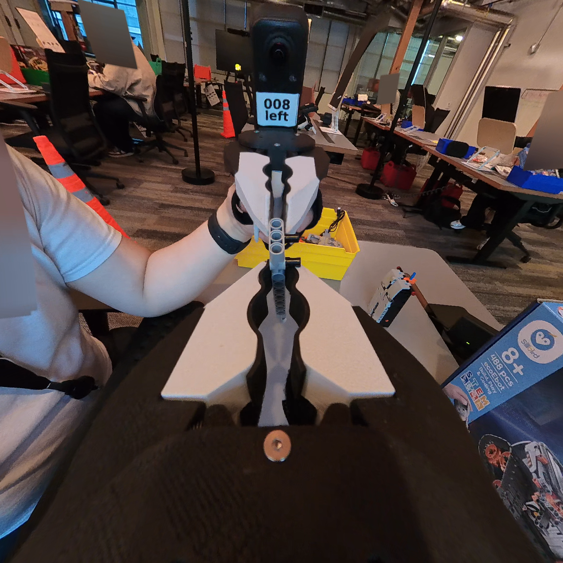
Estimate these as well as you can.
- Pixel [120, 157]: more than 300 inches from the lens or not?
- no
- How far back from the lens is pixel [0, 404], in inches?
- 10.5 inches
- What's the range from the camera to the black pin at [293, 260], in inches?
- 4.9 inches
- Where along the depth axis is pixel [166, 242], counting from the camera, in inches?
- 71.2 inches
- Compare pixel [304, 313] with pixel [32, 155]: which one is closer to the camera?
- pixel [304, 313]
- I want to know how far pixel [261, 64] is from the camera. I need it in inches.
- 7.5 inches
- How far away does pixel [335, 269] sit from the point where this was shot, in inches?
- 22.6 inches
